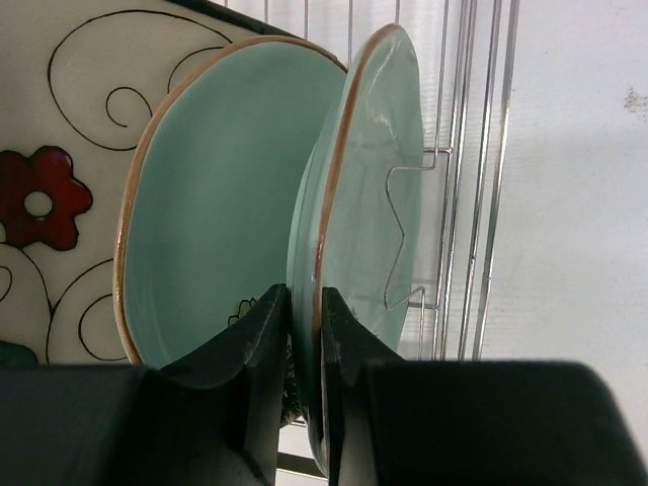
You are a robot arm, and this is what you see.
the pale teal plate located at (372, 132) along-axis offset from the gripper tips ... 0.08 m
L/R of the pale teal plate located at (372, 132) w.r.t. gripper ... Right
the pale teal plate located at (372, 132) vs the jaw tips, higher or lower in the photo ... Higher
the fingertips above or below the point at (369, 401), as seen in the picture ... Above
